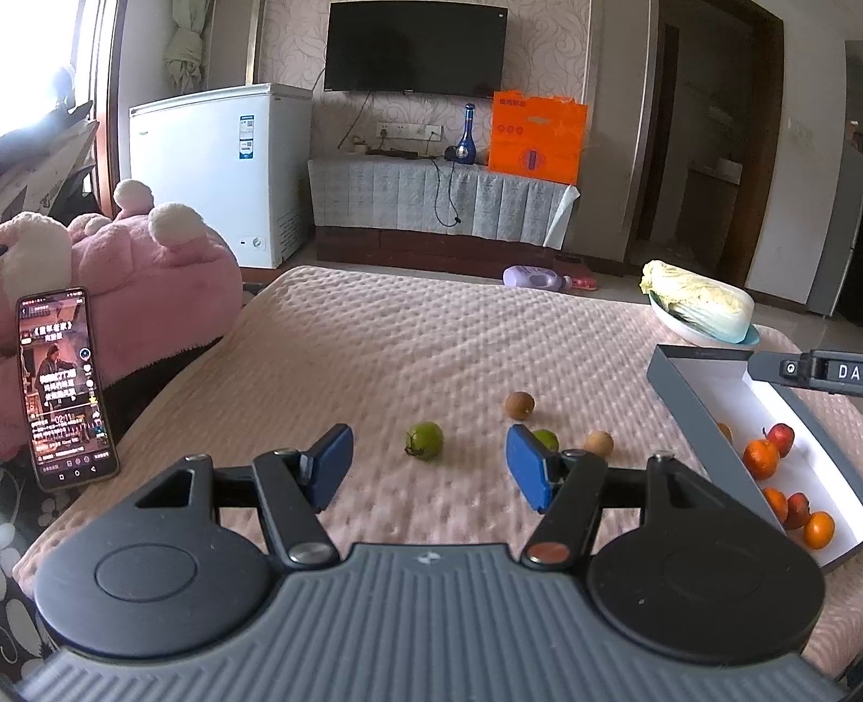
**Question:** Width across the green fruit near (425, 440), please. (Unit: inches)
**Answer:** 1.1 in

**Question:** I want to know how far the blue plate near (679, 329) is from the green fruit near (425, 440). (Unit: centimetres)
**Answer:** 40.9 cm

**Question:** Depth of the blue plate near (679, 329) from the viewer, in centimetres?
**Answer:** 48.0 cm

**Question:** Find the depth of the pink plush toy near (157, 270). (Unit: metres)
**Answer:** 0.310 m

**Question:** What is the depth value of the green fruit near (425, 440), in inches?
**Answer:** 11.1 in

